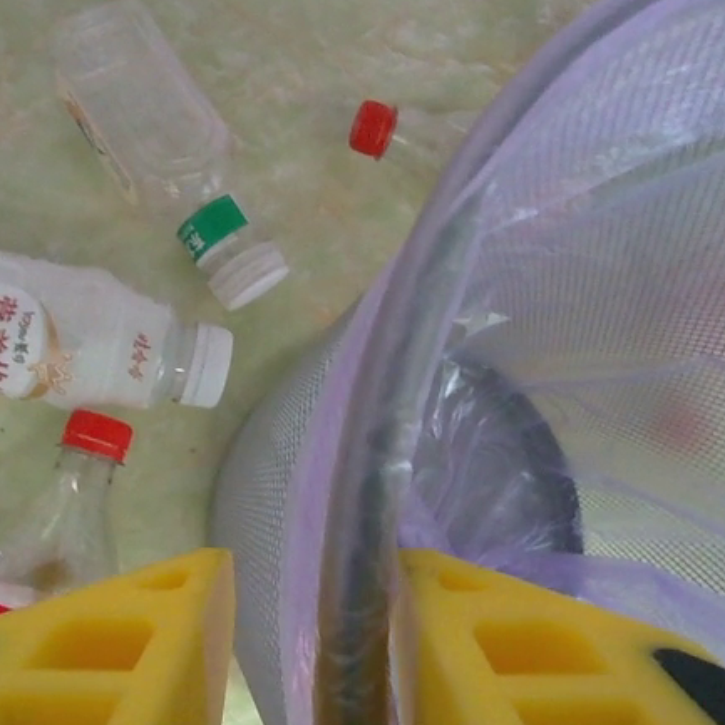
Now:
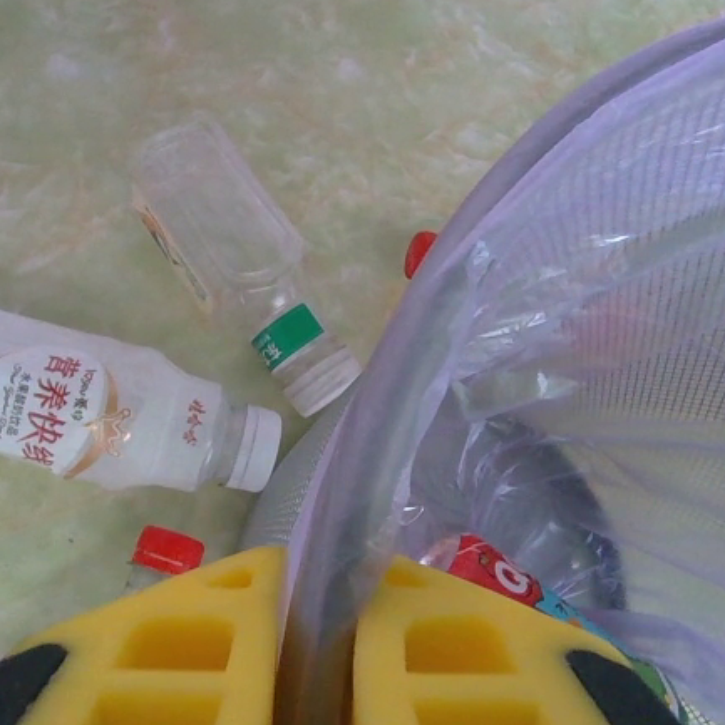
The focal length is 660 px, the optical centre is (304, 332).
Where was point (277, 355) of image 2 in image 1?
[200, 246]
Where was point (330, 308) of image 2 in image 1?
[263, 206]
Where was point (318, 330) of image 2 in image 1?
[243, 222]
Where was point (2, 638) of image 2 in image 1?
out of view
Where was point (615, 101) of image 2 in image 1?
moved
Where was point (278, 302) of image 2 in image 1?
[204, 192]
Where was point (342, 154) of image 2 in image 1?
[277, 51]
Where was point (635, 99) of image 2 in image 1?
moved
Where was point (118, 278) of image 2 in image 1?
[44, 173]
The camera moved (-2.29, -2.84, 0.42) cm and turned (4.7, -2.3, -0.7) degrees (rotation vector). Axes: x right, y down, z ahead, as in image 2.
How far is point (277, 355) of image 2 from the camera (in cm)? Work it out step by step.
Same point in image 1: (200, 246)
Lens distortion: small
Without the rotation = (200, 246) rotated by (-4.7, 2.3, 0.7) degrees = (228, 300)
Shift in y = 300 − 355 = -55 px
Pixels from centre = 300 − 332 = -32 px
Depth = (focal length × move down − pixels from centre × move ahead) ÷ shift = (660 × (-2.84) − (-32) × 0.42) ÷ (-55) = (-1874.4 − (-13.44)) ÷ (-55) = -1860.96 ÷ (-55) = 33.8 cm
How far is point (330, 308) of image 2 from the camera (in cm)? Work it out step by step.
Same point in image 1: (263, 206)
Lens distortion: small
Without the rotation = (263, 206) rotated by (-4.7, 2.3, 0.7) degrees = (291, 261)
Shift in y = 261 − 308 = -47 px
Pixels from centre = 261 − 332 = -71 px
Depth = (focal length × move down − pixels from centre × move ahead) ÷ shift = (660 × (-2.84) − (-71) × 0.42) ÷ (-47) = (-1874.4 − (-29.82)) ÷ (-47) = -1844.58 ÷ (-47) = 39.2 cm
